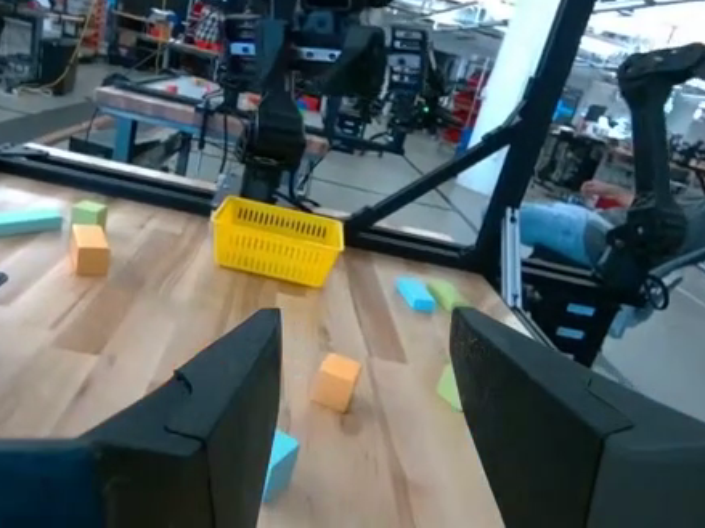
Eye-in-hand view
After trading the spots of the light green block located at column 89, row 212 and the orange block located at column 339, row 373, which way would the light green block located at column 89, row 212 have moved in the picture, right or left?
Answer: right
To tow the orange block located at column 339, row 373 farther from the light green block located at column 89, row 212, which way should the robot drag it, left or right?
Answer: right
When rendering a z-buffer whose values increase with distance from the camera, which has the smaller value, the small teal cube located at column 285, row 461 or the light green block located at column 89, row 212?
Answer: the small teal cube
